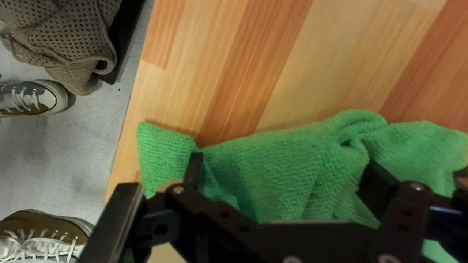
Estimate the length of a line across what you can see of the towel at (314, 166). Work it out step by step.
Actual size ≈ 17.0 cm
Endpoints: (139, 159), (453, 172)
Apparent size = √((453 − 139)² + (172 − 159)²) = 314 px
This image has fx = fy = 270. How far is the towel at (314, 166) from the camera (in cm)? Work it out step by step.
Depth = focal length × actual size / apparent size = 270 × 17.0 / 314 = 14.6 cm
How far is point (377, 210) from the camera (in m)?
0.132
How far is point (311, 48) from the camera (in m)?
0.140
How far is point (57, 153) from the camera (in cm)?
83.3
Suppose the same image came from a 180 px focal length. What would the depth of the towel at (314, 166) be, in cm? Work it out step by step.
Depth = focal length × actual size / apparent size = 180 × 17.0 / 314 = 9.7 cm
